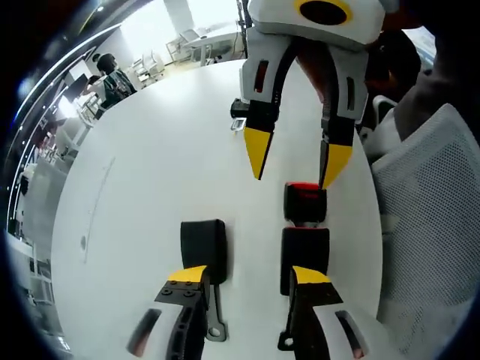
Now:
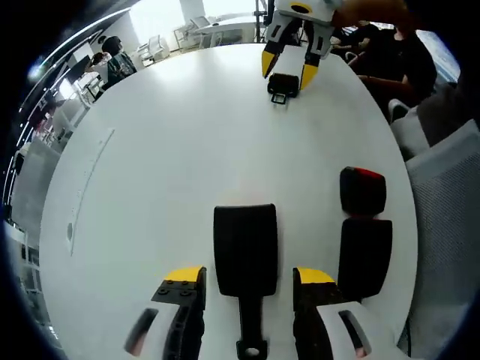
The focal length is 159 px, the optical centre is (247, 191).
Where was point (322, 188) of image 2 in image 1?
[270, 201]
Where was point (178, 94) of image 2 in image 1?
[165, 123]
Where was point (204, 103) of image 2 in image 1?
[184, 133]
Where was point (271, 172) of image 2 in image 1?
[229, 190]
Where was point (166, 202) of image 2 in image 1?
[156, 215]
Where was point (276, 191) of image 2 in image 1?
[231, 205]
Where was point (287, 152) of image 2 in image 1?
[243, 172]
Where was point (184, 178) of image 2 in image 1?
[167, 197]
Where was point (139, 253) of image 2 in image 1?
[137, 253]
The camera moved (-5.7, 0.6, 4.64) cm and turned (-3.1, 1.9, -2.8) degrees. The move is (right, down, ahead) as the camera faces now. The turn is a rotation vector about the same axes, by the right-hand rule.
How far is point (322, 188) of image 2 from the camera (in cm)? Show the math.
Match in image 1: (270, 201)
Lens distortion: too large to triangulate
Depth by eye ≈ 15.4 cm
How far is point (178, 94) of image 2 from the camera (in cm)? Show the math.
Match in image 1: (165, 123)
Lens distortion: too large to triangulate
Depth by eye ≈ 24.7 cm
